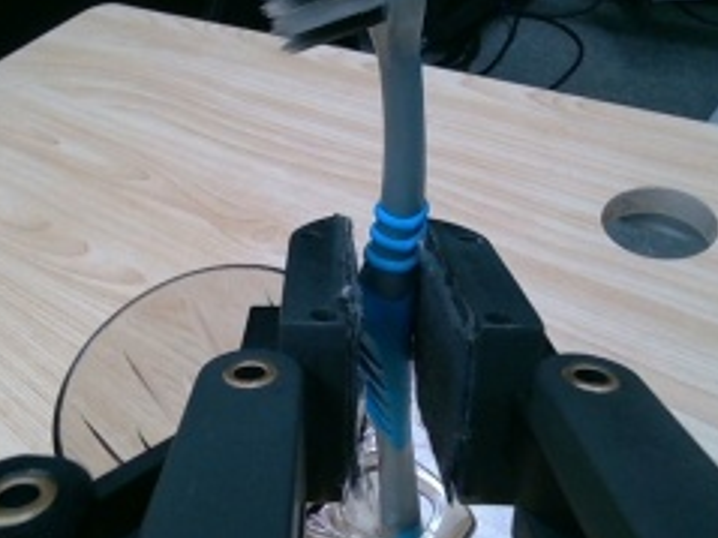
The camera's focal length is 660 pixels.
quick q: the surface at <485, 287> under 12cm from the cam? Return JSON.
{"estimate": true}

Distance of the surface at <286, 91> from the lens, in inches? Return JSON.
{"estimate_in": 17.6}

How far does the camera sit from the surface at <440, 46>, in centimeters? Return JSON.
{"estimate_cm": 160.8}

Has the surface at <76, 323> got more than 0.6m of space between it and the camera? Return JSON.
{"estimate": false}

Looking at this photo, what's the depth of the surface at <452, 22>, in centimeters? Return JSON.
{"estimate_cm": 158.3}

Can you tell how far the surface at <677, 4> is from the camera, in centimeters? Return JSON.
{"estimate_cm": 171.6}

